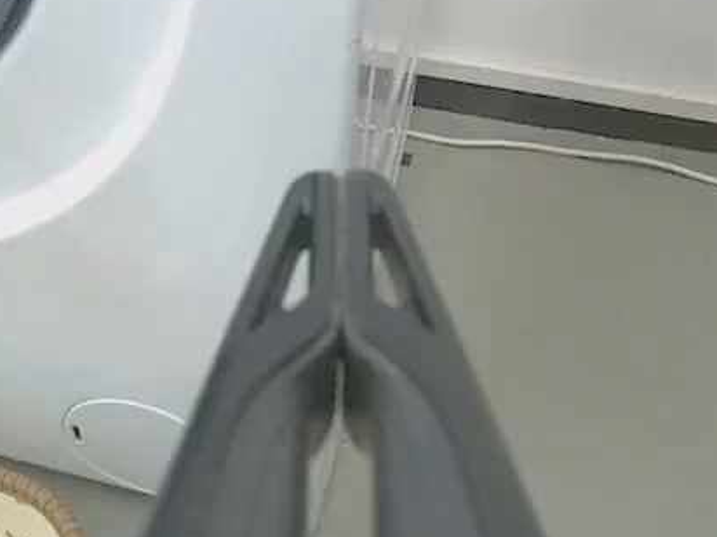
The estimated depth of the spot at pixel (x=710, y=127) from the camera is 902 mm.
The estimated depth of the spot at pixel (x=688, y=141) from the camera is 919 mm.
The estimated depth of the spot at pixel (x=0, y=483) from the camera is 473 mm.
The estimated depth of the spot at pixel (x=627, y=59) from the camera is 876 mm.
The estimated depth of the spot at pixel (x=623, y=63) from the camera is 880 mm.
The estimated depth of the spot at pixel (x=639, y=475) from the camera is 686 mm.
